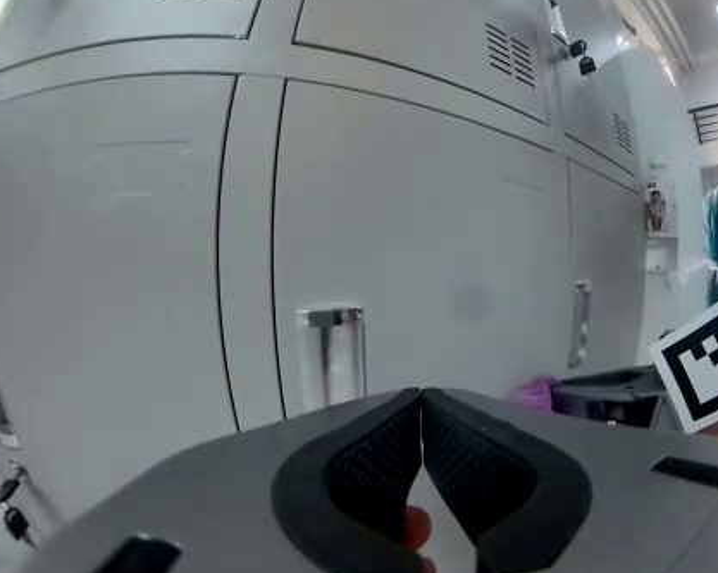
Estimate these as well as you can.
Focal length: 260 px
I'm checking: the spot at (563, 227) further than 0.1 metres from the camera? Yes
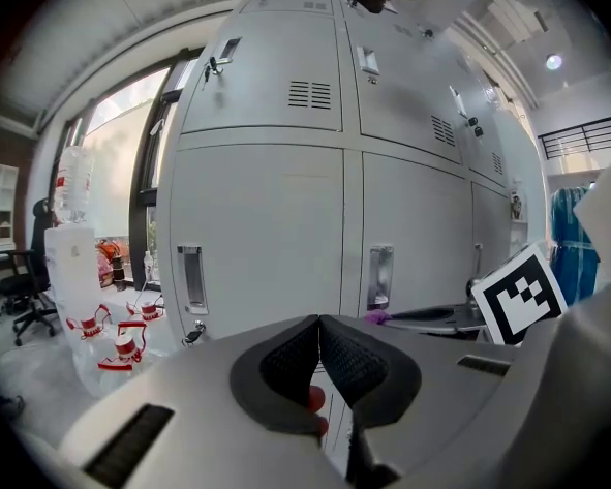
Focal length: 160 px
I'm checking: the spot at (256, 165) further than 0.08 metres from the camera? Yes
